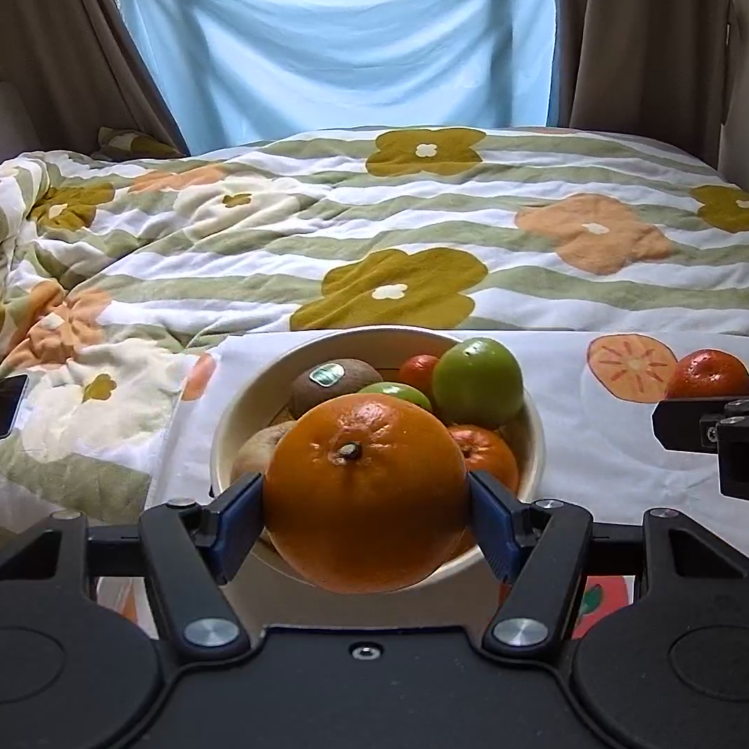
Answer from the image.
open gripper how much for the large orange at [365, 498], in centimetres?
5.2 centimetres
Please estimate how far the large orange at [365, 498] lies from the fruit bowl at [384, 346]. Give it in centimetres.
25.2 centimetres
